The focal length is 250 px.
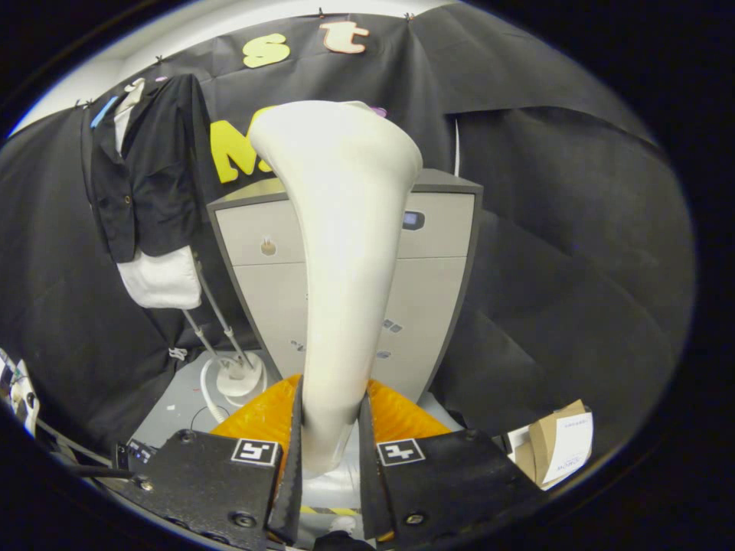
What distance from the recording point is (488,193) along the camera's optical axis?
0.72 m

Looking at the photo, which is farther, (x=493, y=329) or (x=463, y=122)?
(x=493, y=329)

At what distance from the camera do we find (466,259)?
505 millimetres

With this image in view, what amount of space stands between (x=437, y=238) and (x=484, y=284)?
52.7cm

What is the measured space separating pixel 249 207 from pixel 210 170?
0.805 ft

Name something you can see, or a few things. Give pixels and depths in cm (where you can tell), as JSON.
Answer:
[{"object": "stand", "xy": [240, 378]}, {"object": "grey cabinet", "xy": [435, 252], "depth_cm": 49.2}, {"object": "dark jacket", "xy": [143, 169], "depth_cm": 35.5}, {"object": "white shirt", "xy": [163, 279], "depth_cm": 48.7}, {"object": "cardboard box", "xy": [561, 448]}, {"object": "steamer", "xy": [342, 252]}]

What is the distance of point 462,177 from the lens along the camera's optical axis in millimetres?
827

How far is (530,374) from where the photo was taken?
2.092 feet

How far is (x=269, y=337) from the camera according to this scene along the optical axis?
0.59 meters

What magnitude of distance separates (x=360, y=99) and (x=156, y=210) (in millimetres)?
809

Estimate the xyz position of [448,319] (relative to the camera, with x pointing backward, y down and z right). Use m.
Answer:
(-0.597, 0.126, 0.208)

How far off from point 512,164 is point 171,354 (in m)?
2.17

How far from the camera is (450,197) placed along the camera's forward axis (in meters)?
0.42

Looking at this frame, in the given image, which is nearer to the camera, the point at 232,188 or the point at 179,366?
the point at 232,188

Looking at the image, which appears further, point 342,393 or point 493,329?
point 493,329

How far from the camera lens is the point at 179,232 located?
45.2 cm

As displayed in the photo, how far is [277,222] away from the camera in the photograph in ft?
1.42

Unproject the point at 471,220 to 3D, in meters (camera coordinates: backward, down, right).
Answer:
(-0.453, -0.124, 0.211)
